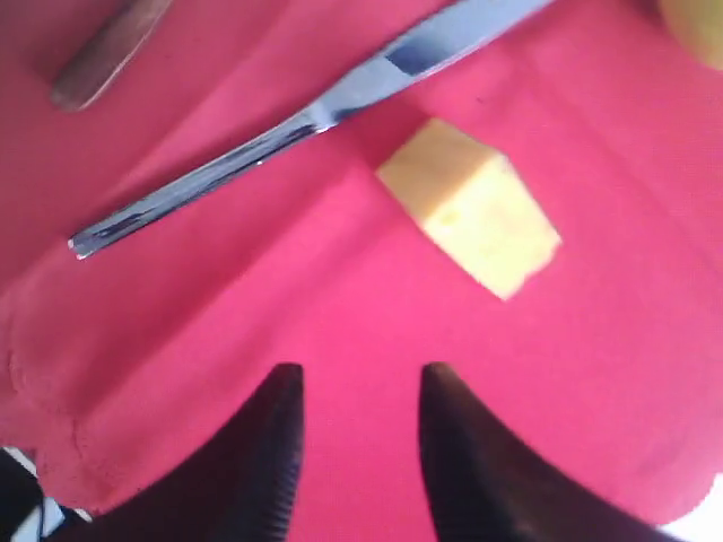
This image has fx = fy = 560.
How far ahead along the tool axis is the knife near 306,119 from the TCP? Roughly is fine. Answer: Around 11 centimetres forward.
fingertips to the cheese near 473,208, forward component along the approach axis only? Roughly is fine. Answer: About 7 centimetres.
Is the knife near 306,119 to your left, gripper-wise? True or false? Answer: true
